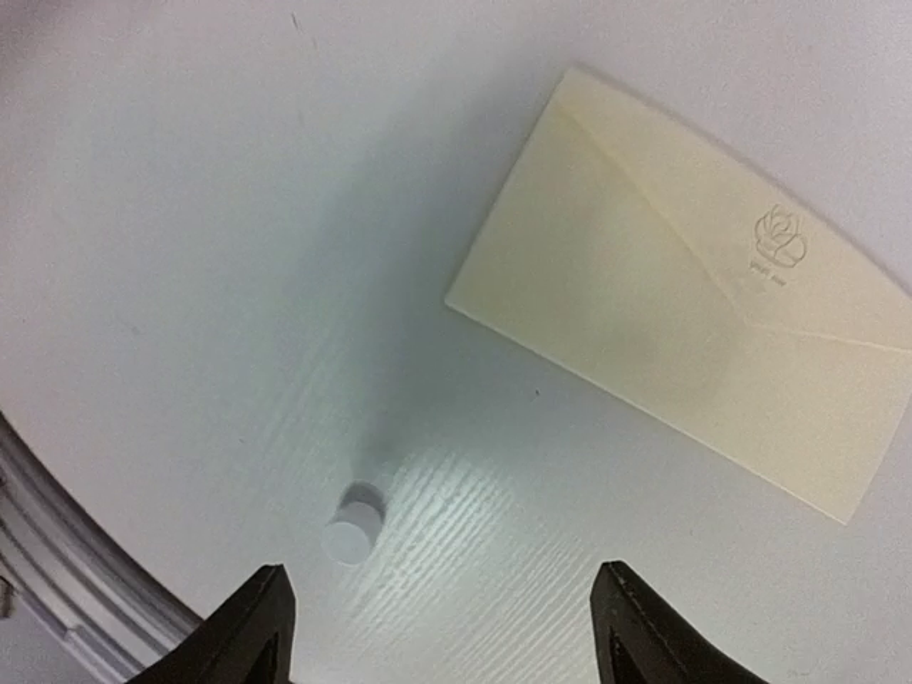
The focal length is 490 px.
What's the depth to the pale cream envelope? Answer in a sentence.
It's 17.4 cm away.
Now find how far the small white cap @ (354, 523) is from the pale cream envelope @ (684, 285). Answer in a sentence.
My estimate is 15.7 cm.
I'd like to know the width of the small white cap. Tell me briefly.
1.9 cm, roughly.
